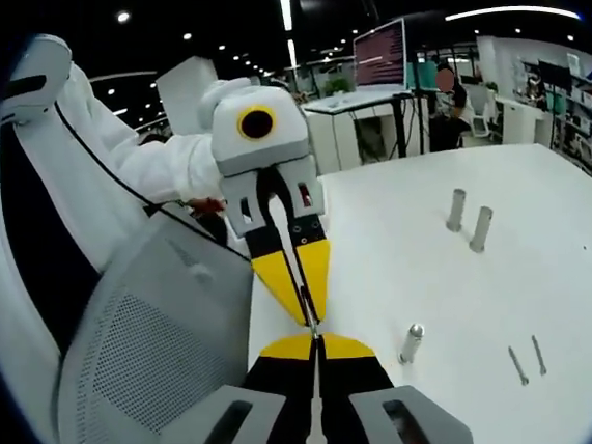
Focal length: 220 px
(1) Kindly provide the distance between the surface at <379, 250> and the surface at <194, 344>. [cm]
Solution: 27.1
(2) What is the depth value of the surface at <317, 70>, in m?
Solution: 4.379
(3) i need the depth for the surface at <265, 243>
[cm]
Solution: 13.7
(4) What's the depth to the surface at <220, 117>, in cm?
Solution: 14.1
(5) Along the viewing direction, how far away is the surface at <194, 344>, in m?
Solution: 0.202
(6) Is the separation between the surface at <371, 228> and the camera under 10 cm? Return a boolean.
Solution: False
